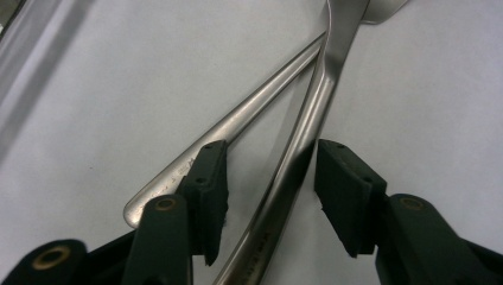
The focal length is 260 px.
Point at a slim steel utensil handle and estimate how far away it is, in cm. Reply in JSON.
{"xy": [231, 126], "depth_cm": 11.1}
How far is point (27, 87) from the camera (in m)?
0.11
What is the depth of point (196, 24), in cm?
11.5
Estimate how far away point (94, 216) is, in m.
0.11
